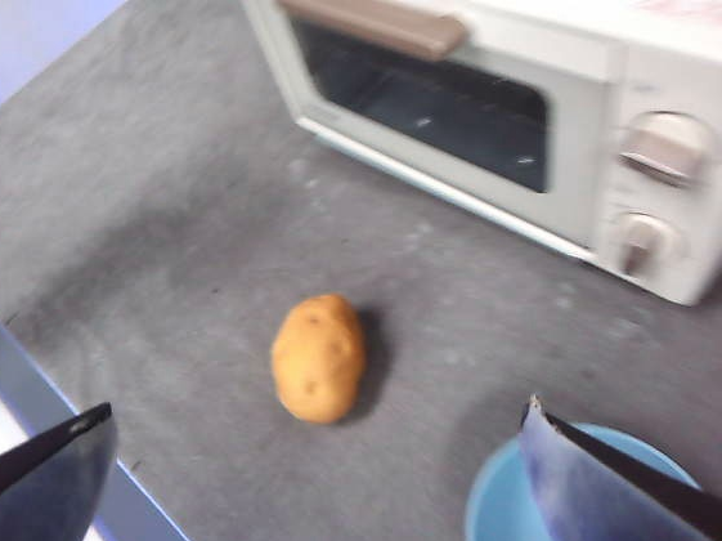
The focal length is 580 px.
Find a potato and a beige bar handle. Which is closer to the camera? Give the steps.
Potato: pixel (317, 353), depth ≈ 38.7 cm
Beige bar handle: pixel (417, 32), depth ≈ 30.8 cm
Comparison: 30.8 < 38.7
Answer: beige bar handle
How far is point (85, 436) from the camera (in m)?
0.093
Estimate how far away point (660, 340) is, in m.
0.384
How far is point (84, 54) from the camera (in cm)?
76.7
